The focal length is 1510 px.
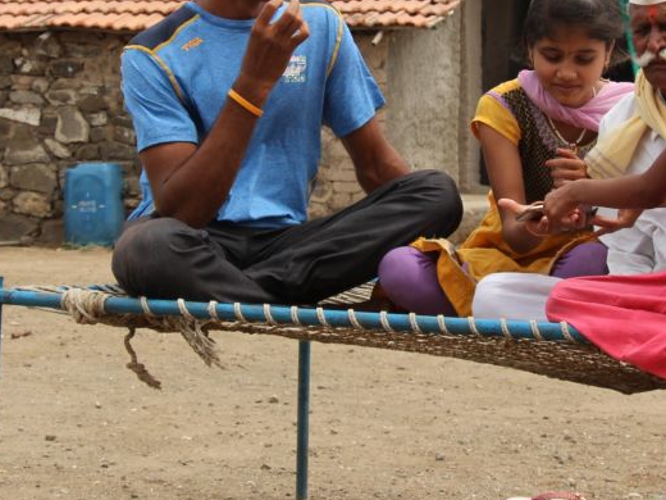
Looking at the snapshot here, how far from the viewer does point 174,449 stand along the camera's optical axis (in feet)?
17.4

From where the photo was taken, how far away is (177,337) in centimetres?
803

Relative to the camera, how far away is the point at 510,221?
3.60 m

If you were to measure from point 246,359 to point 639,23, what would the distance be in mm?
3943

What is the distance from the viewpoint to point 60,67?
12.6m

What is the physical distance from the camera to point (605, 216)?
394 cm

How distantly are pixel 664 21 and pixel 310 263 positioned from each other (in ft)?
3.41

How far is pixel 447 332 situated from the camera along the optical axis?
3.17 metres

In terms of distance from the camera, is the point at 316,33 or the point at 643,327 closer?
the point at 643,327

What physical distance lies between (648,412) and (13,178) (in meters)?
7.84

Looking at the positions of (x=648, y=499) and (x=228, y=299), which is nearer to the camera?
(x=228, y=299)

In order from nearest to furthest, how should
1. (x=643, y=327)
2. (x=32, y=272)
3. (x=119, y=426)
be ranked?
(x=643, y=327)
(x=119, y=426)
(x=32, y=272)

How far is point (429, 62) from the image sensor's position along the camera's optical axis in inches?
486

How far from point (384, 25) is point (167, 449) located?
6704 mm

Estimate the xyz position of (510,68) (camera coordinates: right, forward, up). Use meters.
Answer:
(1.80, 15.21, 1.84)

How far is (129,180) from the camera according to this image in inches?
499

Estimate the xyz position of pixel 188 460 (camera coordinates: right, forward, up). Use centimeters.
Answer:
(-48, 512, -70)

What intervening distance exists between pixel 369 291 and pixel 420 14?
777 centimetres

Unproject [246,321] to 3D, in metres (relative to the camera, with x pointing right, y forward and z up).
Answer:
(-0.19, 3.43, -0.16)

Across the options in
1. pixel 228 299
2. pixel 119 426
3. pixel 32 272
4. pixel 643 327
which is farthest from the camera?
pixel 32 272

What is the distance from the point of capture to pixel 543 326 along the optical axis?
120 inches

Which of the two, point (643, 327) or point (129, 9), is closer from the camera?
point (643, 327)

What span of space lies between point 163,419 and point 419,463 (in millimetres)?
1150
